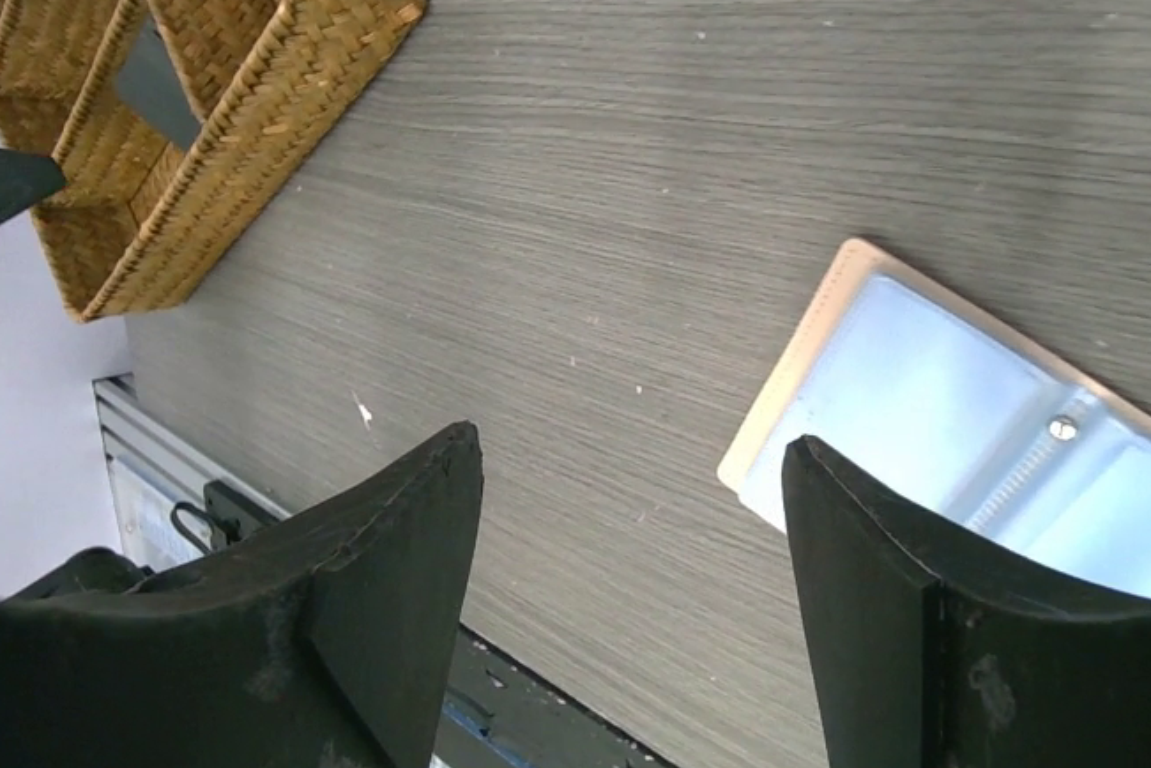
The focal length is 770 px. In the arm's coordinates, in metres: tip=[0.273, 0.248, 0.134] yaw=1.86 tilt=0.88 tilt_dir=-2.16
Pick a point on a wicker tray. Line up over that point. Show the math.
Wicker tray: at (285, 9)
Where the gripper would land: (854, 345)
Error right in the picture ≈ -0.205 m
Error up in the picture ≈ 0.109 m
Picture right, in the arm's axes = (cos(yaw), sin(yaw)) = (cos(1.86), sin(1.86)) = (-0.285, 0.958)
Picture up, in the arm's axes = (-sin(yaw), cos(yaw)) = (-0.958, -0.285)
Move = error right * picture right + error up * picture up = -0.205 * (-0.285, 0.958) + 0.109 * (-0.958, -0.285) = (-0.046, -0.227) m
New position = tip + move = (0.273, 0.248) + (-0.046, -0.227) = (0.227, 0.021) m
Distance to move = sqrt((-0.046)^2 + (-0.227)^2) = 0.232 m
Lined up to begin with (within 0.02 m)? 0.232 >= 0.02, so no
